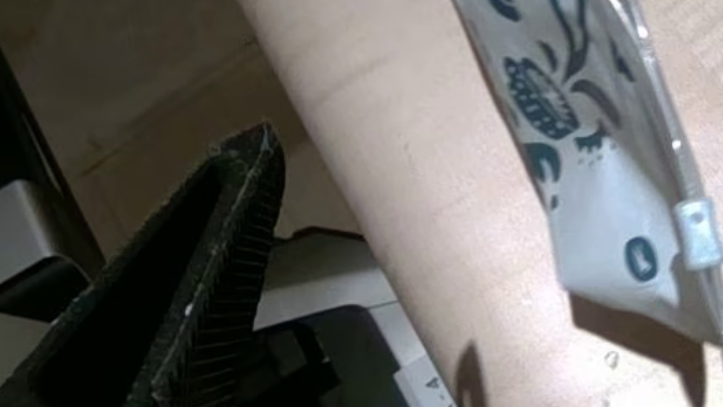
Query: Distance, the surface at (3, 93) to the surface at (58, 240)? No need to be exact.
Result: 10 centimetres.
Query: Distance, the surface at (394, 34) to the surface at (305, 33)? No need to be exact.
Result: 4 centimetres.
Query: Distance, the surface at (161, 30) to the surface at (3, 192)? No need to be exact.
Result: 87 centimetres.
Query: Determine whether the surface at (3, 93) is positioned at a distance of less than 90 centimetres from the camera. Write 1 for yes and 0 for no.
Result: 1
Query: What's the depth of the surface at (394, 34) in this frame? No need to be exact.
Result: 32 centimetres.
Query: Can you tell how far the surface at (305, 33) is from the camera? No need to be exact.
Result: 34 centimetres.
Query: In terms of depth, which comes first from the camera: the surface at (58, 240) or the surface at (179, 81)?
Result: The surface at (58, 240).
